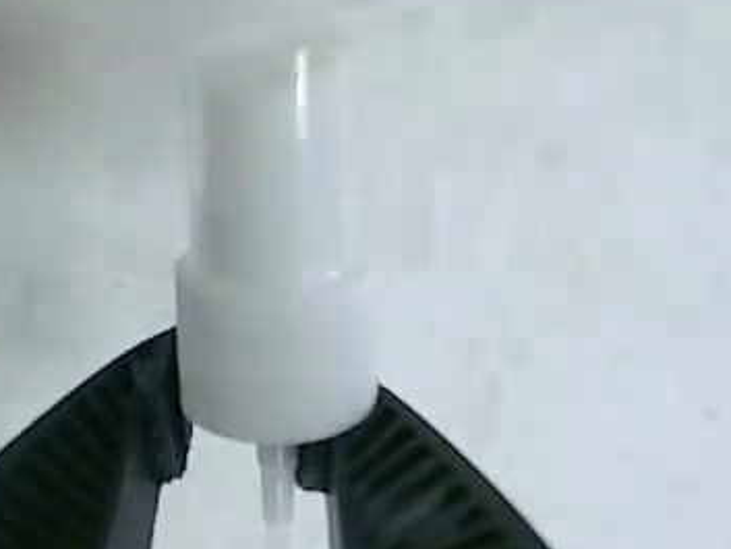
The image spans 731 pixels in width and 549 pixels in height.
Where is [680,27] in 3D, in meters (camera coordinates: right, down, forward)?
(0.061, -0.048, 0.189)

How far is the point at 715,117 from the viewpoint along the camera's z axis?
197mm

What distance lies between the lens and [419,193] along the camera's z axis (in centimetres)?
18.7

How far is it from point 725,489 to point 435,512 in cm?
15.0

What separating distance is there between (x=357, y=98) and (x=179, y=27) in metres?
0.036

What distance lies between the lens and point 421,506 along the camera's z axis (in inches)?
4.16

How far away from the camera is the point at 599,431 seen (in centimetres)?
21.6

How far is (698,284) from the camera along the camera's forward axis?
0.687ft

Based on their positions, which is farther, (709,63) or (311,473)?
(709,63)

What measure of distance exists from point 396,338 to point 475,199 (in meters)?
0.033

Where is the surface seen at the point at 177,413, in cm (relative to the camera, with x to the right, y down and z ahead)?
(-2.6, 1.9, 12.6)

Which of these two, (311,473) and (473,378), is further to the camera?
(473,378)

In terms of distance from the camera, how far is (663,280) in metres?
0.207

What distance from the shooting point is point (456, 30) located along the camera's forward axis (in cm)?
17.9

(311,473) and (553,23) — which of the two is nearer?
(311,473)

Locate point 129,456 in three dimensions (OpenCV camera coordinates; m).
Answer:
(-0.028, 0.022, 0.109)

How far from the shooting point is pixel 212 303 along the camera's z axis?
0.117 m

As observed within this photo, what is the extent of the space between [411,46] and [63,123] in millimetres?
67

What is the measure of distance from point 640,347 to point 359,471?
0.380 feet

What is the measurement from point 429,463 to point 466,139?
0.291 feet

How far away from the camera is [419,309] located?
19.6 centimetres
